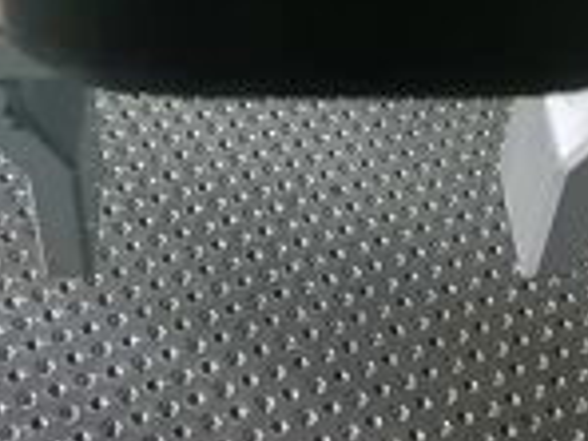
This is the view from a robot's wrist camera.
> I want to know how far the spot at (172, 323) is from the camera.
about 58.5 cm
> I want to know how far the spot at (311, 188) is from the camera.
about 67.6 cm
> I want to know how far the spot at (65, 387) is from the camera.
about 54.7 cm
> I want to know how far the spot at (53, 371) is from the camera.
about 55.2 cm
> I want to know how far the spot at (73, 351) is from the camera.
about 56.1 cm
